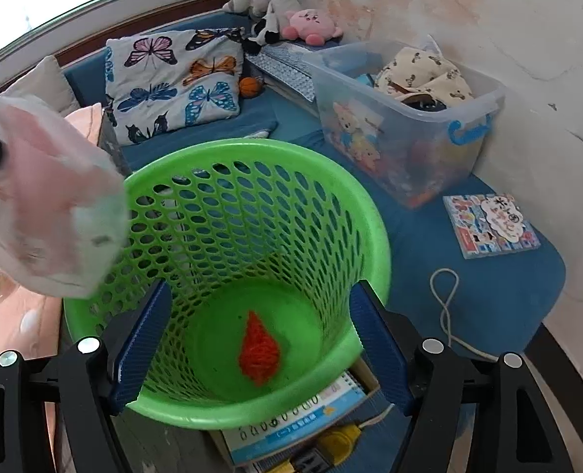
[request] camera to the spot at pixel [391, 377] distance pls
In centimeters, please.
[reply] About 8.0cm from the camera.
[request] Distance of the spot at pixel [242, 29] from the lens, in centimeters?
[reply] Approximately 107.4cm.
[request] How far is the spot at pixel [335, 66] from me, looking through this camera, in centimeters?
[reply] Roughly 71.8cm from the viewpoint.
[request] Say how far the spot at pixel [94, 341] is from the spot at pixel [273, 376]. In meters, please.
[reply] About 0.339m.
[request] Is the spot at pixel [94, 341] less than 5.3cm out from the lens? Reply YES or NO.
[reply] NO
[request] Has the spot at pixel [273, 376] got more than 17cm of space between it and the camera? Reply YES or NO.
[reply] YES
